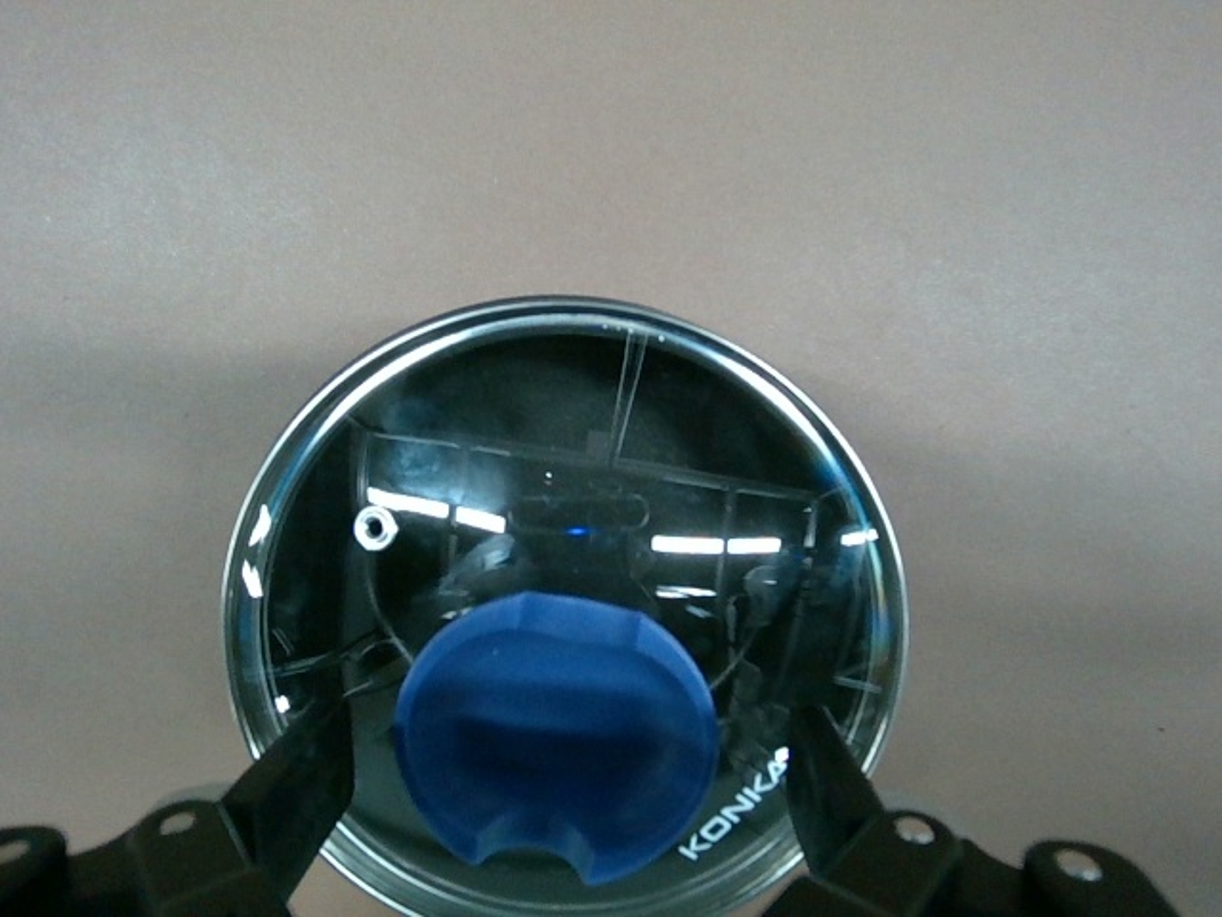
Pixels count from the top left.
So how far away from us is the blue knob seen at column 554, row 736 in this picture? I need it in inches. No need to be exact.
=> About 5in.
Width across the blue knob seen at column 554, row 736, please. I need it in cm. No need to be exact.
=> About 6cm.
